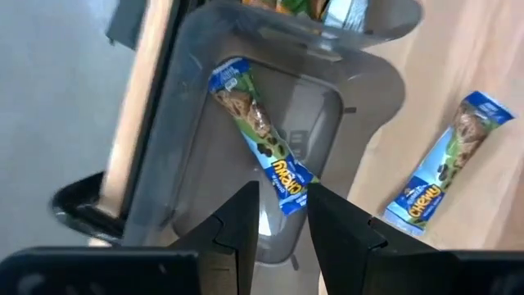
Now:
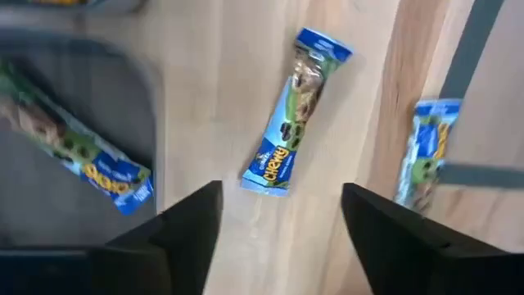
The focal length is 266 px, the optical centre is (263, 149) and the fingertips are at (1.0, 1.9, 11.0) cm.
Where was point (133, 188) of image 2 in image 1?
[302, 191]
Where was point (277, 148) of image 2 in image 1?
[432, 186]
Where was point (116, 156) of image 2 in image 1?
[296, 161]
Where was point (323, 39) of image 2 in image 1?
[490, 103]
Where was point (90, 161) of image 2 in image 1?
[283, 159]
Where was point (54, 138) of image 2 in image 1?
[266, 134]
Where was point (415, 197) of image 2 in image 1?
out of view
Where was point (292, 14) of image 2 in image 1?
[458, 81]
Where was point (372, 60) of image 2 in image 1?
out of view
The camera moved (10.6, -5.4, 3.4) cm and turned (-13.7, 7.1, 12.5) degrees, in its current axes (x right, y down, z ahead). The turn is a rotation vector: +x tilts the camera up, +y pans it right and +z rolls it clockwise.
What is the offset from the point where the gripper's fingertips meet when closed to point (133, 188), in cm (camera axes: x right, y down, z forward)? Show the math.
Match in image 1: (302, 191)
Lens distortion: small
Corrected for the turn = (302, 191) rotated by (13.7, -7.1, -12.5) degrees = (270, 122)
Shift in x = 270 - 133 = 137 px
Pixels from centre = 270 - 263 = 7 px
Depth = (focal length * move right - pixels from centre * move ahead) / shift = (266 * 10.6 - 7 * 3.4) / 137 = (2819.6 - 23.8) / 137 = 2795.8 / 137 = 20.4 cm
Right of the camera = (x - centre x) * depth / focal length = (133 - 263) * 20.4 / 266 = -10.0 cm
Down from the camera = (y - centre y) * depth / focal length = (188 - 149) * 20.4 / 266 = 3.0 cm
Offset = (right, down, depth) - fingertips = (-10.0, 3.0, 20.4) - (1.0, 1.9, 11.0) = (-11.0, 1.1, 9.4) cm
If I closed now, would that point be between the fingertips? no
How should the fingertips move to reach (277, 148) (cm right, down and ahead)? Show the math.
Match in image 1: (432, 186)
Lens distortion: small
Corrected for the turn = (432, 186) rotated by (13.7, -7.1, -12.5) degrees = (388, 90)
Shift in x = 388 - 277 = 111 px
Pixels from centre = 388 - 263 = 125 px
Depth = (focal length * move right - pixels from centre * move ahead) / shift = (266 * 10.6 - 125 * 3.4) / 111 = (2819.6 - 425) / 111 = 2394.6 / 111 = 21.6 cm
Right of the camera = (x - centre x) * depth / focal length = (277 - 263) * 21.6 / 266 = 1.1 cm
Down from the camera = (y - centre y) * depth / focal length = (148 - 149) * 21.6 / 266 = -0.1 cm
Offset = (right, down, depth) - fingertips = (1.1, -0.1, 21.6) - (1.0, 1.9, 11.0) = (0.1, -2.0, 10.6) cm
If I closed now, would that point be between the fingertips? no
